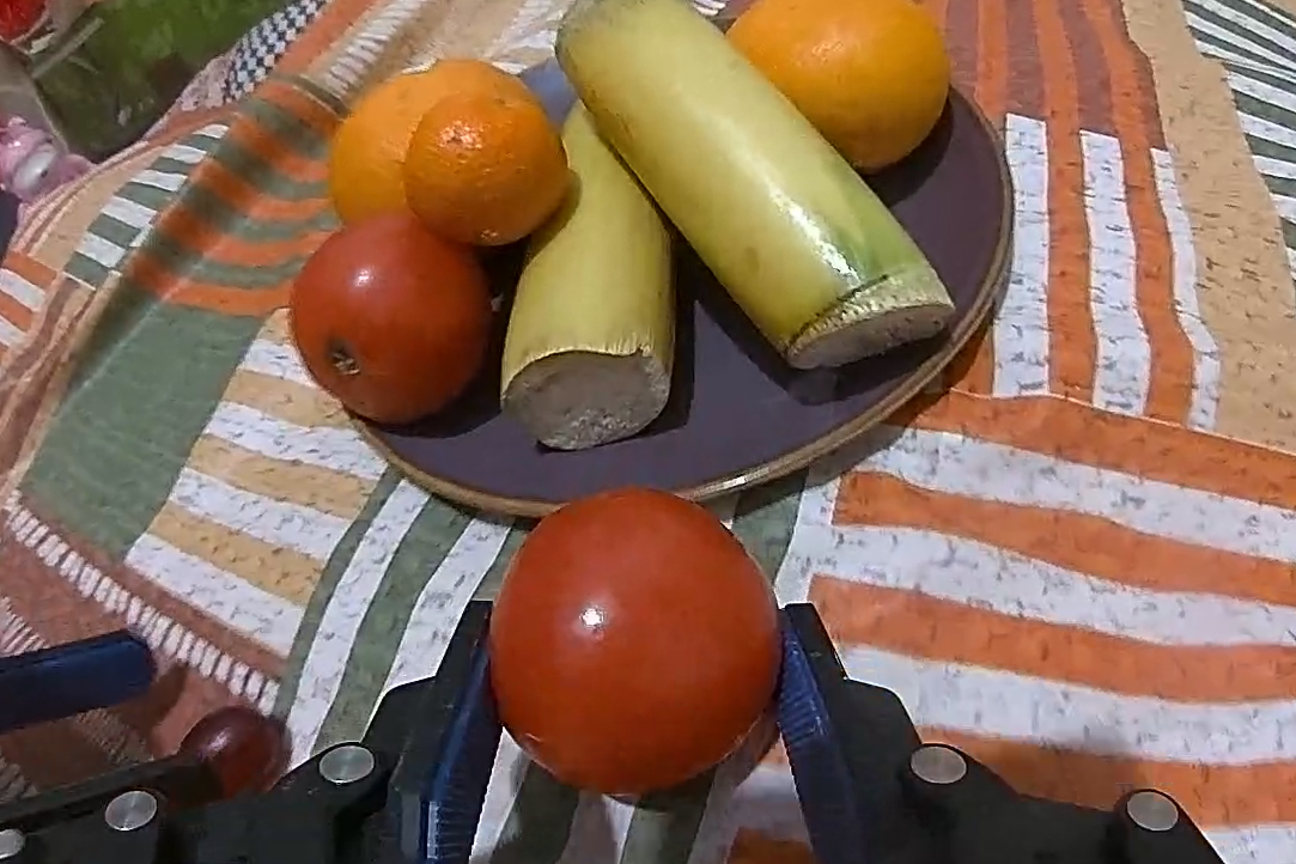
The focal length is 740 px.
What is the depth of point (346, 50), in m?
0.292
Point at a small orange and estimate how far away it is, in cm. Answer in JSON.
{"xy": [845, 44], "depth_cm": 15.8}
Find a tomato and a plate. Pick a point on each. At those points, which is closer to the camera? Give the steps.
Tomato: pixel (632, 627), depth ≈ 9.6 cm
Plate: pixel (746, 417), depth ≈ 15.4 cm
Compare the depths: 9.6 < 15.4
Answer: tomato
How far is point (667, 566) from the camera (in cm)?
10.1
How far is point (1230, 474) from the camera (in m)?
0.122
